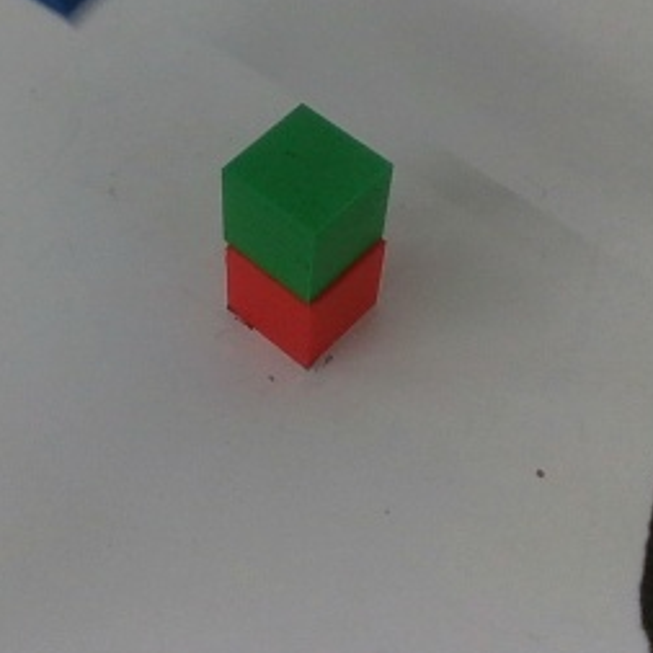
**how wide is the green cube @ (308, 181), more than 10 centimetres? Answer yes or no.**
No

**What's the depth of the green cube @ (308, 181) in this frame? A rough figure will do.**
I'd say 46 centimetres.

